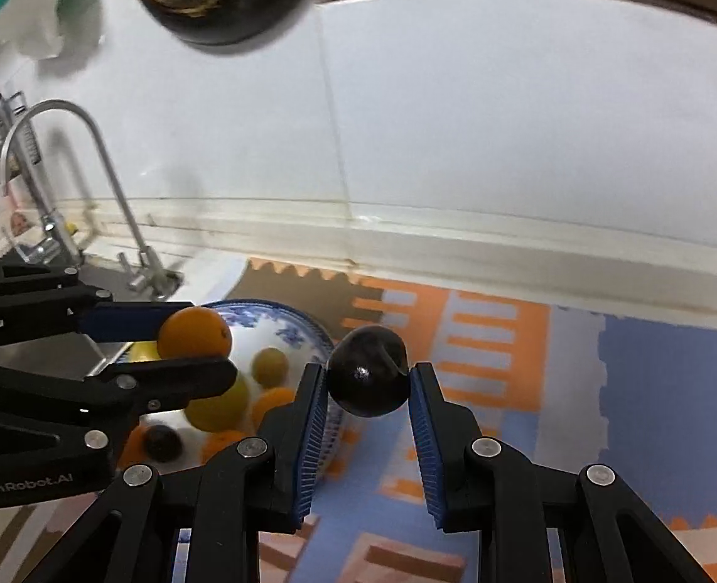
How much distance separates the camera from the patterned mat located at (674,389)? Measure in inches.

8.3in.

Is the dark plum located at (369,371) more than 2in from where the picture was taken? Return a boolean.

True

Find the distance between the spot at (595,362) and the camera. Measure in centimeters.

24.7cm.

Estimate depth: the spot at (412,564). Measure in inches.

6.6in.

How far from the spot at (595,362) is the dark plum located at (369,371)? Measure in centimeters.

21.9cm.

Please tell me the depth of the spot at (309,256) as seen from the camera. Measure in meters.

0.403m.

